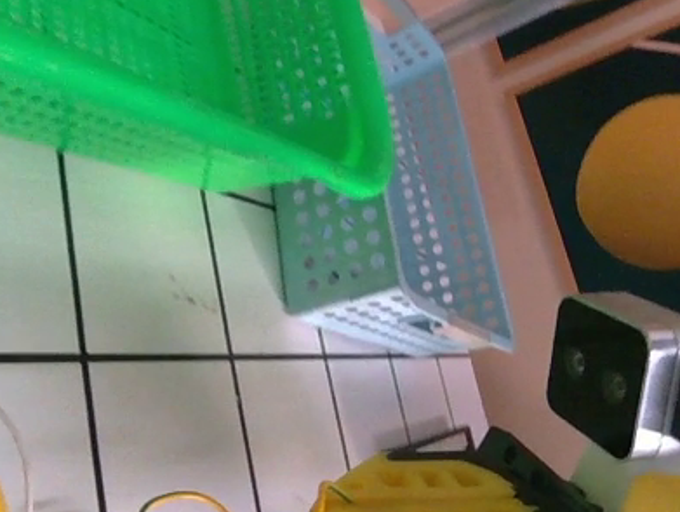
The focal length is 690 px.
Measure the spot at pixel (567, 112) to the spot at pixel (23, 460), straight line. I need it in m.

0.678 m

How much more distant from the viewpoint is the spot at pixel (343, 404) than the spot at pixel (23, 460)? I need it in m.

0.212 m

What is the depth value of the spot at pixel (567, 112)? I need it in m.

0.765 m

